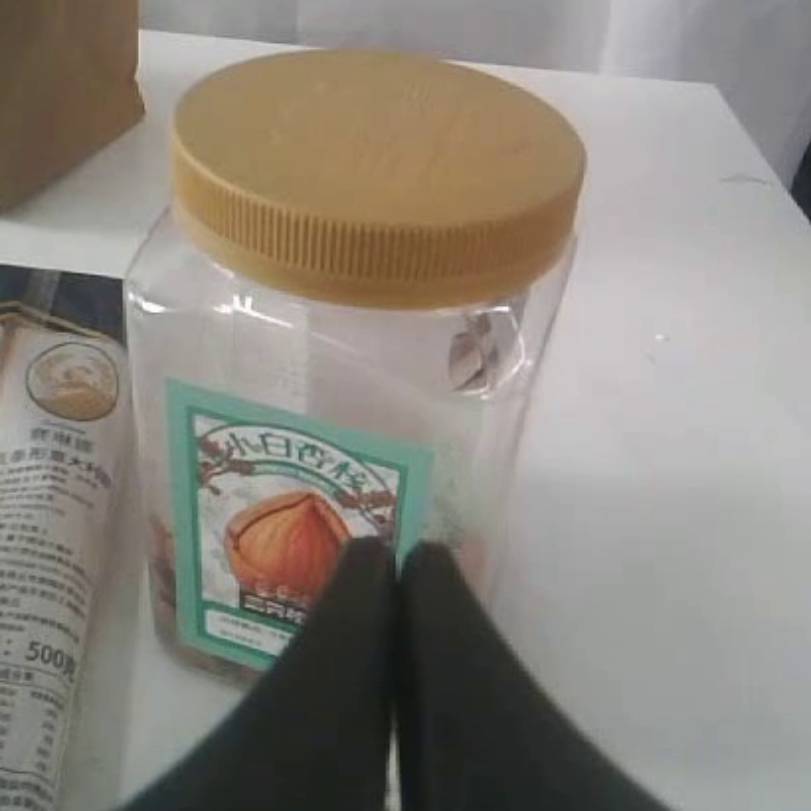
**Question:** Guess the length of the jar at pixel <343, 291>.
A) 32 cm B) 16 cm C) 8 cm
**Answer:** B)

**Question:** Planning a pinch grasp on the jar at pixel <343, 291>: how wide is it?
A) 9 cm B) 6 cm C) 12 cm
**Answer:** A)

**Question:** distance camera the jar at pixel <343, 291>
A) 10 cm B) 18 cm
**Answer:** B)

